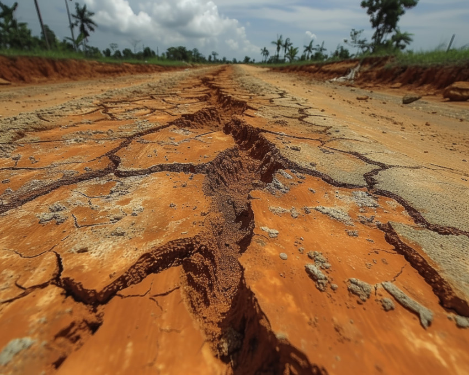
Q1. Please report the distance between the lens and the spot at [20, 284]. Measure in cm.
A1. 67.4 centimeters.

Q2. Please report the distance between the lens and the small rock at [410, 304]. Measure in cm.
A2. 63.4 centimeters.

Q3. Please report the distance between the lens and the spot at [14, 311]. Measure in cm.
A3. 61.6 centimeters.

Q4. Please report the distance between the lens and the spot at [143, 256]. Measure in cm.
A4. 74.4 centimeters.

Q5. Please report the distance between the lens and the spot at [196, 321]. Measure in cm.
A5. 64.9 centimeters.

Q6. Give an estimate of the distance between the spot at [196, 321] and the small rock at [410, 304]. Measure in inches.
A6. 20.3 inches.

